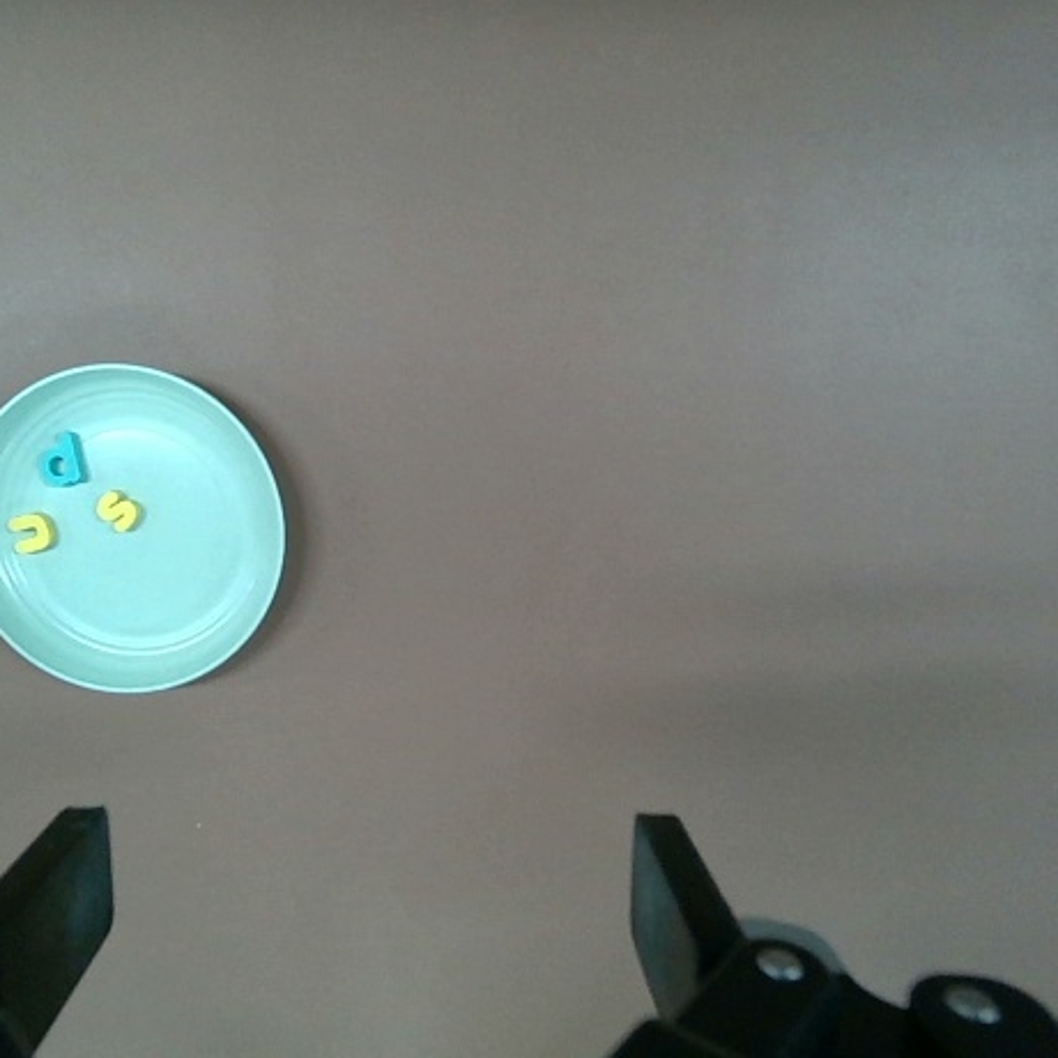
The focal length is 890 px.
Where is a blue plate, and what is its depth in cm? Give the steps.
Location: (139, 610)
Edges: (120, 364), (120, 691)
Span in the image = 691 − 364 = 327 px
Real span ≈ 19.8 cm
Distance = focal length × real span ÷ span in the image = 890 × 19.8 ÷ 327 = 53.9 cm
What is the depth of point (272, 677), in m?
0.562
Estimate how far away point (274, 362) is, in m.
0.539
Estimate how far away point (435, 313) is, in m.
0.533
